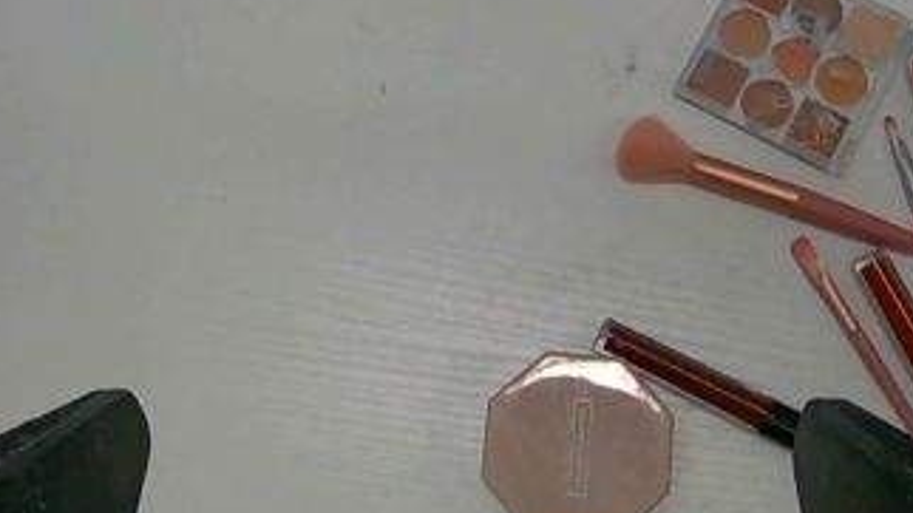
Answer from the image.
Operator: Would the peach brush located at (x=650, y=151) have to move leftward in the picture to reach its centre?
Robot: yes
Operator: In a mirror-image copy of this photo, is the pink brush located at (x=903, y=157) to the left or right of the peach brush located at (x=650, y=151)?
Robot: left
Operator: After a quarter turn to the left, which edge would the pink brush located at (x=903, y=157) be closer to, the top or bottom?
Robot: top
